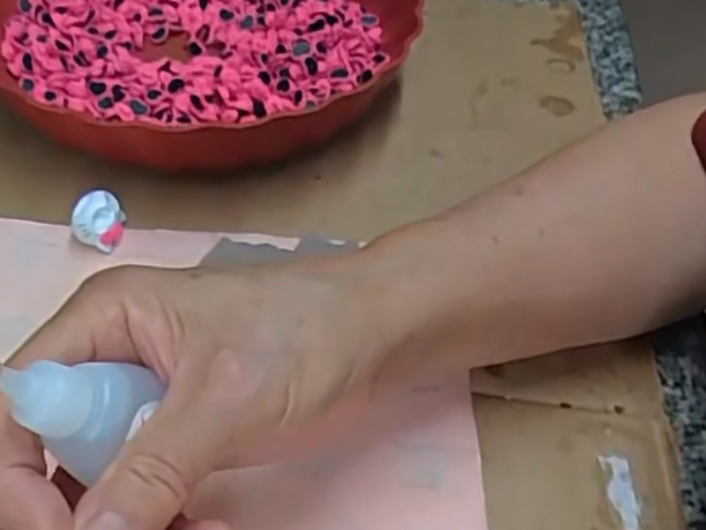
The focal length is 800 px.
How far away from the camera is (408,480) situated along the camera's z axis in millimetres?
297

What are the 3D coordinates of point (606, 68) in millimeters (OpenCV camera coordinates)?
(160, -125, 531)

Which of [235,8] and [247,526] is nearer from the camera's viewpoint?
[247,526]

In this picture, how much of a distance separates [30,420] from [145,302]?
0.044 meters

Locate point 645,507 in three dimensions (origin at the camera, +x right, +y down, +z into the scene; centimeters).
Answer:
(10.4, 8.7, 30.1)

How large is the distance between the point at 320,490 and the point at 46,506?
129mm

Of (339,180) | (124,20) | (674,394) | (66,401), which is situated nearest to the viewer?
(66,401)

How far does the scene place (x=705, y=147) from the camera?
1.083 ft

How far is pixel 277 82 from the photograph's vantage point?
0.444 meters

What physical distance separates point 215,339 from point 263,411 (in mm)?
23

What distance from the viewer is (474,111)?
467 millimetres

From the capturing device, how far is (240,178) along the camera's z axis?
400 mm

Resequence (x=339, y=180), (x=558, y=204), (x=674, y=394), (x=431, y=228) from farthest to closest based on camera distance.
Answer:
(x=339, y=180) → (x=674, y=394) → (x=558, y=204) → (x=431, y=228)

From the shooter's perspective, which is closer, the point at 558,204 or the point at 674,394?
the point at 558,204

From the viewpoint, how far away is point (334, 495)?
0.288m

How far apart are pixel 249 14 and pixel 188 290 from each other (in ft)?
1.076

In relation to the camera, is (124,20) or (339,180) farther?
(124,20)

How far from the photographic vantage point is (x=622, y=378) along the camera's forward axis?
0.345 meters

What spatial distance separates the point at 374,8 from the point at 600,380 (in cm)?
26.1

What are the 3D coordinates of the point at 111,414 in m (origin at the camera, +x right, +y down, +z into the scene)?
(-0.058, 0.036, 0.188)

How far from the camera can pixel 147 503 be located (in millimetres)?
186

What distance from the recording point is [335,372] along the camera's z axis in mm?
215

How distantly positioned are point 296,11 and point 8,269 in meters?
0.236
